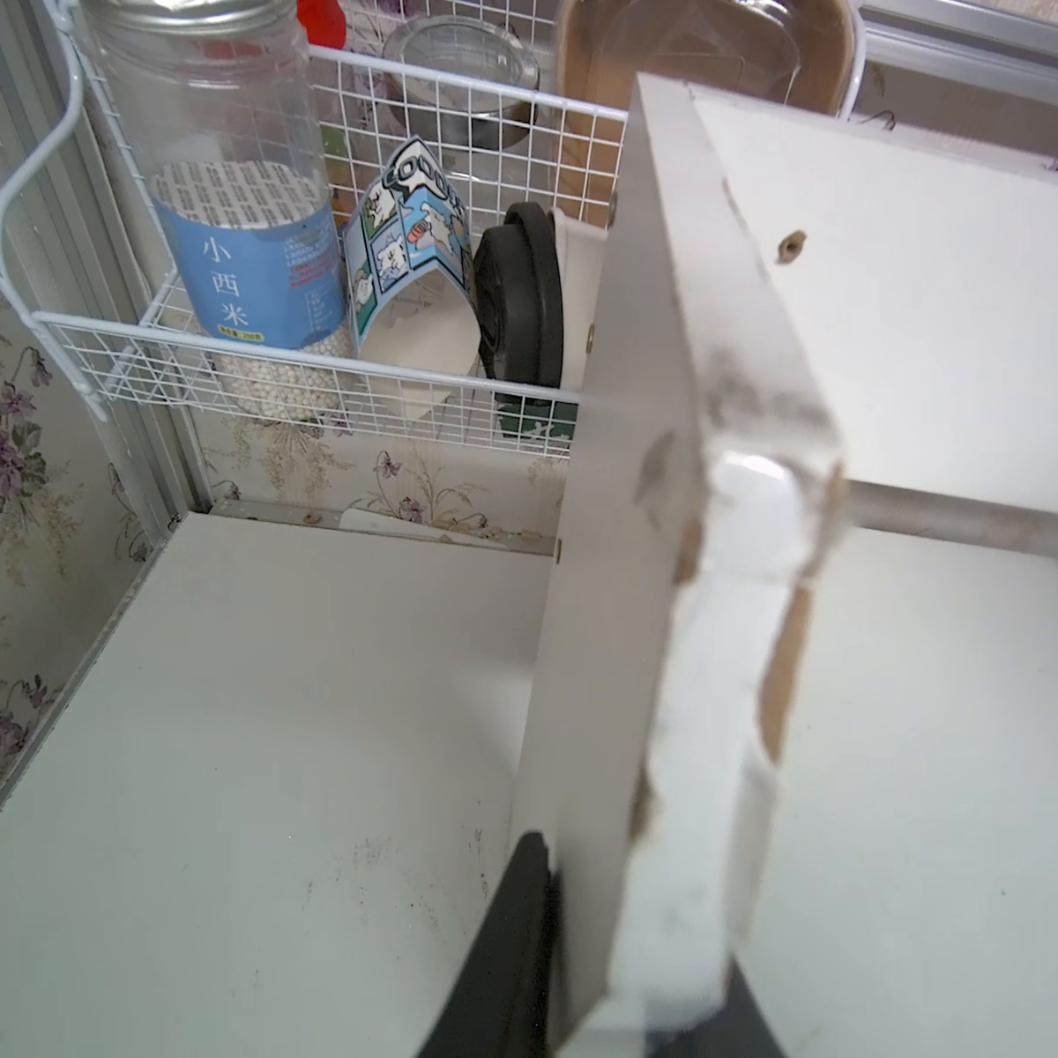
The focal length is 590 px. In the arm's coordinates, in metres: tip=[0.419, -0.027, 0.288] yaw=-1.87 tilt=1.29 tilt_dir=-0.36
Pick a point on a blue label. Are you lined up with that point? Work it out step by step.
Blue label: at (240, 228)
Spot straight below the gripper: (602, 857)
Gap right in the image ≈ -0.129 m
Gap up in the image ≈ 0.181 m
Image right, in the arm's axes = (cos(yaw), sin(yaw)) = (cos(-1.87), sin(-1.87)) = (-0.295, -0.956)
Image up, in the arm's axes = (-sin(yaw), cos(yaw)) = (0.956, -0.295)
Move = gap right · image right + gap up · image up = -0.129 · (-0.295, -0.956) + 0.181 · (0.956, -0.295) = (0.211, 0.070) m
Goal = tip + move = (0.419, -0.027) + (0.211, 0.070) = (0.630, 0.043) m
Length of the move = √(0.211² + 0.070²) = 0.222 m
Lined up (within 0.02 m)? 0.222 ≥ 0.02, so no
